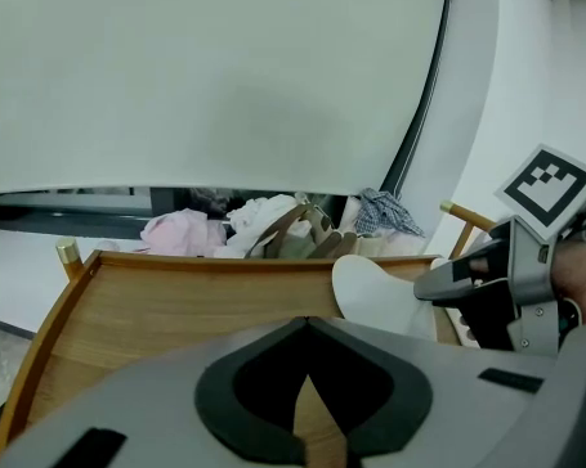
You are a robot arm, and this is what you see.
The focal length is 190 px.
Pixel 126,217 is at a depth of 64.5 cm.
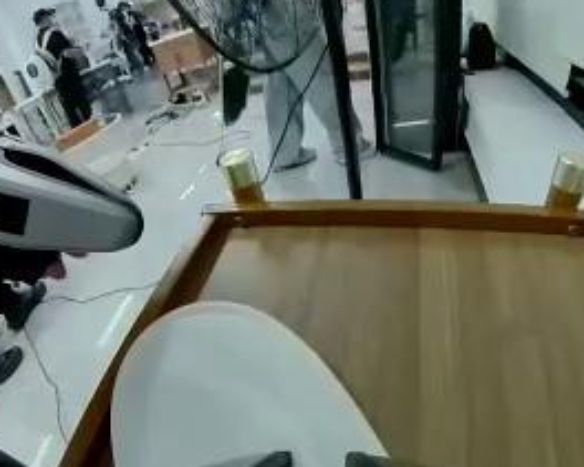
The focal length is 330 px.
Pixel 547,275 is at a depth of 15.9 cm.
